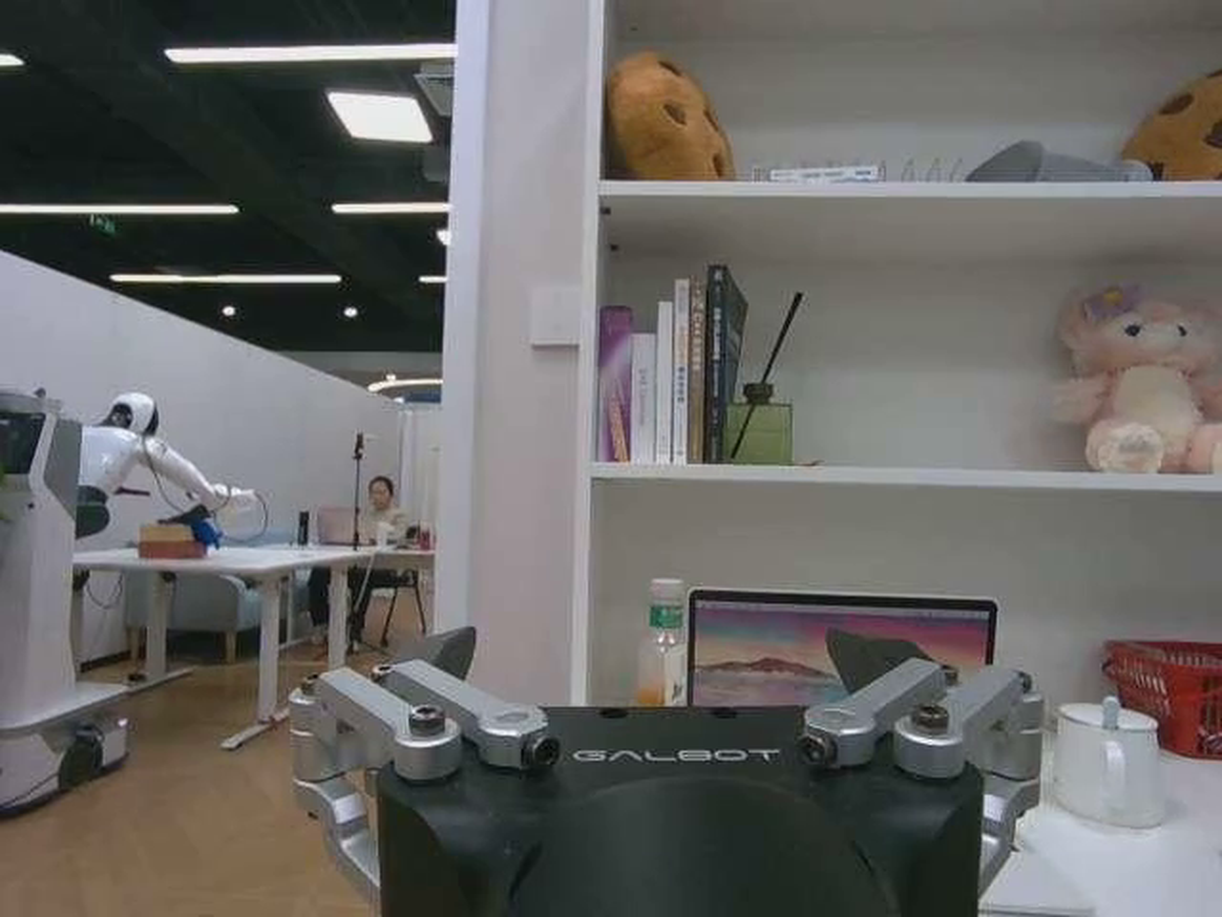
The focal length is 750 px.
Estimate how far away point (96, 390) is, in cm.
413.4
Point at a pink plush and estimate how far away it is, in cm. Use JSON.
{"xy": [1142, 396], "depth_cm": 97.0}
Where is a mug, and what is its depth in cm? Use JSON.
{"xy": [1104, 763], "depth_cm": 71.2}
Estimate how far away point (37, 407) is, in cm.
243.2
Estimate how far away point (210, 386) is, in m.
5.035
